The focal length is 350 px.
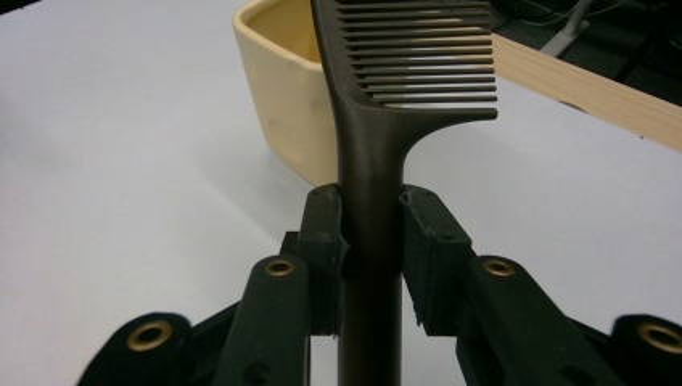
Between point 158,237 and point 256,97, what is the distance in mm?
117

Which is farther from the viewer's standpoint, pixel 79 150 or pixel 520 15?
pixel 520 15

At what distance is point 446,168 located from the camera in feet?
0.861

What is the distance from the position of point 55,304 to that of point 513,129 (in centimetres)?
34.5

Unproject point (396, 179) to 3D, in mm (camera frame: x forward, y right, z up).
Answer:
(93, 15, 4)

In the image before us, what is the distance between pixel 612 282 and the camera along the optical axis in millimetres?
210

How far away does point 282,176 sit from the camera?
0.263 m

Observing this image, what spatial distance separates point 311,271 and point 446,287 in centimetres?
2.9

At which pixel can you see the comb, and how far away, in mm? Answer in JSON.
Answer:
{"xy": [378, 121], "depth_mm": 90}

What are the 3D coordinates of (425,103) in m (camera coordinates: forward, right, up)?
(0.091, 0.023, 0.024)

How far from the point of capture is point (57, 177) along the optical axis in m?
0.269

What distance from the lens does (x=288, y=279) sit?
0.068 m

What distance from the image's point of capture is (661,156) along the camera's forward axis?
0.859 feet

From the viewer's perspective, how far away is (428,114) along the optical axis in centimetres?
8.8

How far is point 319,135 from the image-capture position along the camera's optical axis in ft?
0.649

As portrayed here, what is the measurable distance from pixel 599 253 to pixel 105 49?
0.472m

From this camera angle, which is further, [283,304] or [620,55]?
[620,55]

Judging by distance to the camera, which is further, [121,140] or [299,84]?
[121,140]

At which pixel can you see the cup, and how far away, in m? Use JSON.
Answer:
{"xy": [282, 103], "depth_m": 0.200}
